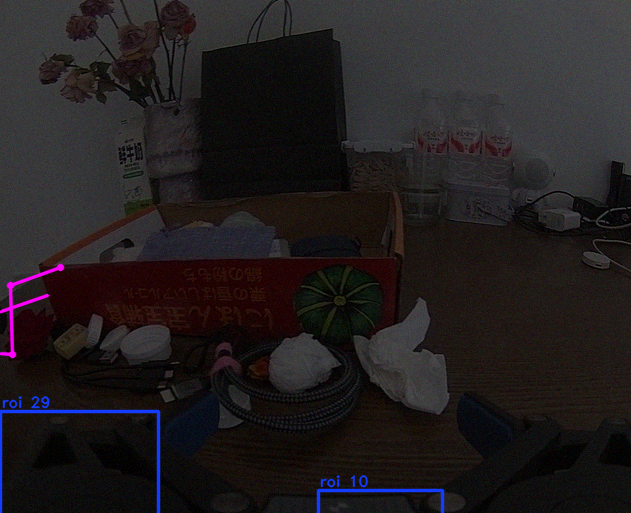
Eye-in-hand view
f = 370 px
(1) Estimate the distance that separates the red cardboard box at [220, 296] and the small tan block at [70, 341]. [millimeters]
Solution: 147
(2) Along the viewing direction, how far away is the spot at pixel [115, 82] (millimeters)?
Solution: 652
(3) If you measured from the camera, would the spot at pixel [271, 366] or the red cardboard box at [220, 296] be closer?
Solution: spot at pixel [271, 366]
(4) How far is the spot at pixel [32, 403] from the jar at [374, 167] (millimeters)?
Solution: 569
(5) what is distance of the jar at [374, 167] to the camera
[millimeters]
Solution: 602
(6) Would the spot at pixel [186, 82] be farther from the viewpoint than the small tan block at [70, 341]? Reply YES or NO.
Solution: YES.
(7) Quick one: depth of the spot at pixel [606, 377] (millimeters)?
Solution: 192
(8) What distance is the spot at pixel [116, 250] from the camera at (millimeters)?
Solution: 382
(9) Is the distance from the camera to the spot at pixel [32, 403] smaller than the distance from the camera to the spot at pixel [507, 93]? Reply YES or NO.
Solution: YES.
